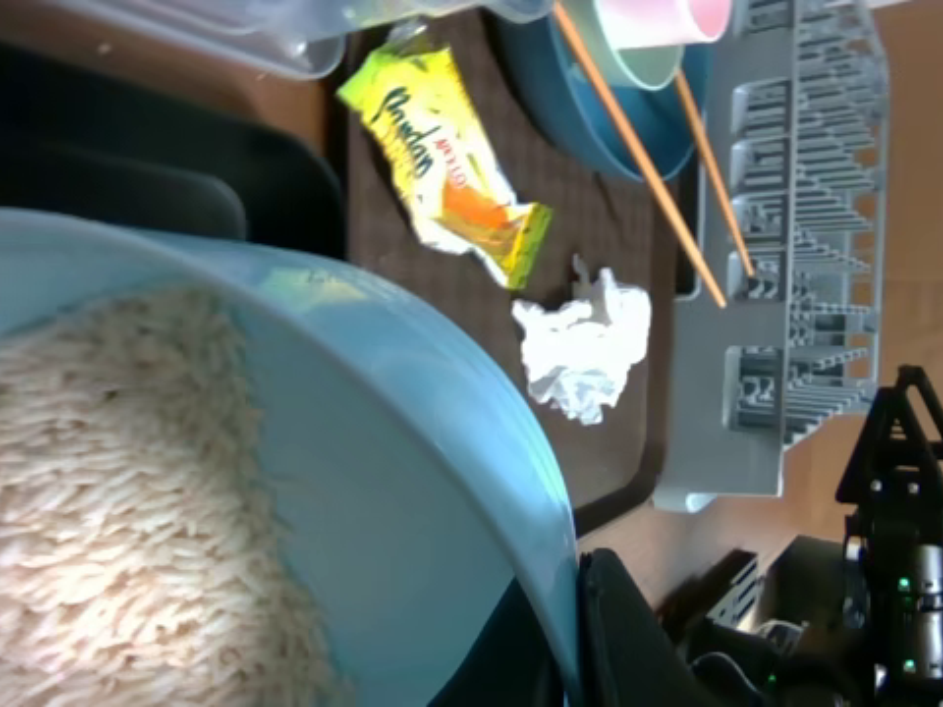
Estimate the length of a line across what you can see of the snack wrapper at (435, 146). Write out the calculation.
Actual span ~ 12.4 cm
Edge pixels: (377, 52), (522, 285)
Span in the image = sqrt((522 - 377)**2 + (285 - 52)**2) = 274 px
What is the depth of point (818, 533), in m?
1.048
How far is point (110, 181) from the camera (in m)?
0.184
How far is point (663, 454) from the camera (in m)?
0.495
